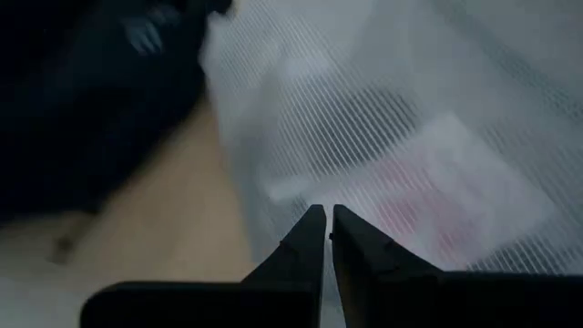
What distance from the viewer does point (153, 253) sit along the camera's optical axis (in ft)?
0.66

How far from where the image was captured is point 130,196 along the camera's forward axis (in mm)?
235

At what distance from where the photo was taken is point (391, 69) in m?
0.18

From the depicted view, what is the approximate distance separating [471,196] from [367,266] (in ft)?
0.33

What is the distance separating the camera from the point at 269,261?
64 mm

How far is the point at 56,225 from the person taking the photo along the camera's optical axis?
232 mm

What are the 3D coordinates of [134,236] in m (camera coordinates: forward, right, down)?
(0.211, -0.115, 0.050)

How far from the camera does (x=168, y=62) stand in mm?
232

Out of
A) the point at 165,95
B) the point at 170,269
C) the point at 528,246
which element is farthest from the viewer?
the point at 165,95

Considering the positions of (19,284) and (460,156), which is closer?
(460,156)

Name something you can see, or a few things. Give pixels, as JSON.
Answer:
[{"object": "mesh", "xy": [411, 137]}]

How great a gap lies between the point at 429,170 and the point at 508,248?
4.6 centimetres

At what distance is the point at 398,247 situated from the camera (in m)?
0.07

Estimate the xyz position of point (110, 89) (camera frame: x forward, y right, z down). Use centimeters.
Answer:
(21.1, -13.2, -5.6)

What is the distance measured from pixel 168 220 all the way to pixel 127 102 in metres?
0.09

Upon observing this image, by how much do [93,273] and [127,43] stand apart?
0.541 feet

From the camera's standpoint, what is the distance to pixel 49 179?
0.22m

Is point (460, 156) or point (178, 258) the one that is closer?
point (460, 156)
